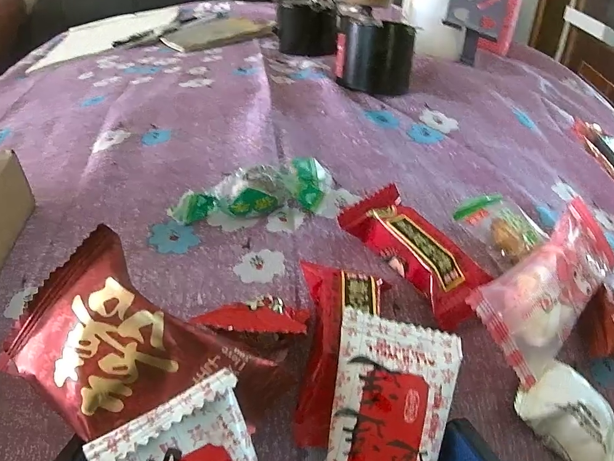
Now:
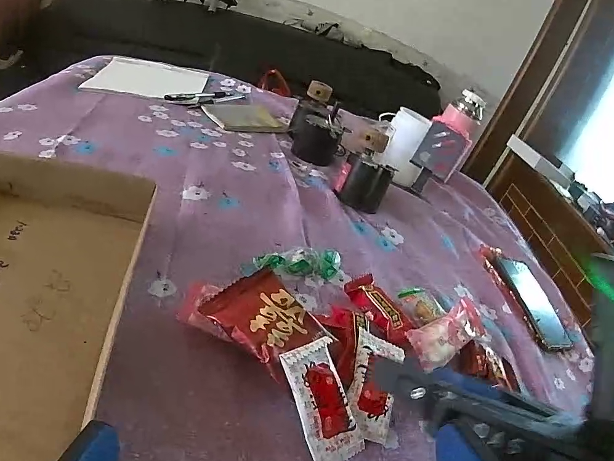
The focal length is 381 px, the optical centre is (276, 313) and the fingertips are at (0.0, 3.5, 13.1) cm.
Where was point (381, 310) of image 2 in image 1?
[415, 252]
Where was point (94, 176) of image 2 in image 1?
out of view
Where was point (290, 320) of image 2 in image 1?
[130, 348]
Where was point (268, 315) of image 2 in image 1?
[81, 347]
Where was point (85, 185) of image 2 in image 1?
out of view
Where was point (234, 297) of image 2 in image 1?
[46, 311]
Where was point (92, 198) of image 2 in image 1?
out of view
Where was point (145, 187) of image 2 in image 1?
out of view
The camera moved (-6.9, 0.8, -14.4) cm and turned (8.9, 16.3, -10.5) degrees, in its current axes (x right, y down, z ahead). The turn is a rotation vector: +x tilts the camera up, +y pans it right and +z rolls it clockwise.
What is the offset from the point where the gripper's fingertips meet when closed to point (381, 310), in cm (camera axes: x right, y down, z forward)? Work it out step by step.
Same point in image 1: (415, 252)
Lens distortion: small
With the camera's turn undone = (415, 252) rotated by (-8.9, -16.3, 10.5) degrees = (303, 329)
Parallax in x = 303 - 381 = -78 px
Pixels from centre = 303 - 276 = 27 px
Depth = (focal length × move right - pixels from centre × move ahead) / parallax = (381 × (-6.9) - 27 × (-14.4)) / (-78) = (-2628.9 - (-388.8)) / (-78) = -2240.1 / (-78) = 28.7 cm
Right of the camera ≈ 8.1 cm
Down from the camera ≈ -0.2 cm
From the fingertips = (right, down, depth) - fingertips = (8.1, -0.2, 28.7) - (0.0, 3.5, 13.1) = (8.1, -3.7, 15.6) cm
Would the fingertips close on that exact spot? no
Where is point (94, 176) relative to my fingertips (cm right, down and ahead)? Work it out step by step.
Same point in image 1: out of view, so can't triangulate
Depth ≈ 25.4 cm
Right of the camera ≈ -13.9 cm
Down from the camera ≈ -10.4 cm
From the fingertips = (right, down, depth) - fingertips = (-13.9, -10.4, 25.4) - (0.0, 3.5, 13.1) = (-13.9, -13.9, 12.3) cm
Would the fingertips close on that exact spot? no
